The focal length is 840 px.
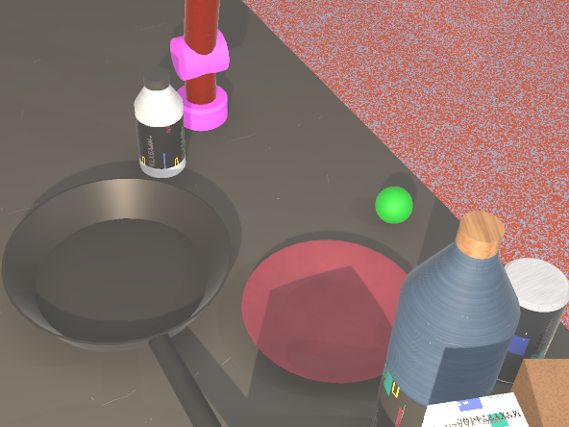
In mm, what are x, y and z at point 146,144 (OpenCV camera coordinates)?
(-165, -82, 1013)

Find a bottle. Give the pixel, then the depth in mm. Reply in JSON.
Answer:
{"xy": [447, 331], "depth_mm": 590}

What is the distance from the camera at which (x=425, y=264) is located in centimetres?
61.3

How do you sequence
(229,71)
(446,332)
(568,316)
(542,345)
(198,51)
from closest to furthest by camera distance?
(446,332), (542,345), (198,51), (229,71), (568,316)

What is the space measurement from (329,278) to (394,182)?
0.189 meters

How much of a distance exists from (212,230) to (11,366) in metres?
0.256

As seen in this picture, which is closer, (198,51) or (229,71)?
(198,51)

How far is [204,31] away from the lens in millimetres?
1011

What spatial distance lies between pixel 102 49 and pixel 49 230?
39.0cm

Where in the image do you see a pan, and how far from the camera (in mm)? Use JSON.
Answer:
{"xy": [123, 274], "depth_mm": 926}

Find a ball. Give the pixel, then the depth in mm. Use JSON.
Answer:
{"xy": [394, 205], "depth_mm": 976}

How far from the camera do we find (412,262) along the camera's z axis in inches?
37.97

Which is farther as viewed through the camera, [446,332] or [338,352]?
[338,352]

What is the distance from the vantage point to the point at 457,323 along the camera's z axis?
58.7cm

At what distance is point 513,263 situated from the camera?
31.60 inches

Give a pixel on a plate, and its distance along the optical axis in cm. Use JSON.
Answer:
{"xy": [324, 310], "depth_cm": 90.3}

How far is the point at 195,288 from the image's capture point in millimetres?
917

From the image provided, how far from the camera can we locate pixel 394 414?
682mm

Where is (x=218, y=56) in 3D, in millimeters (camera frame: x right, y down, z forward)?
(-82, -195, 1051)

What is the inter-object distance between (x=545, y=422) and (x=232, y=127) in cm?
57.1

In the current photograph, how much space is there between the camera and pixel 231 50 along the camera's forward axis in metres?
1.251
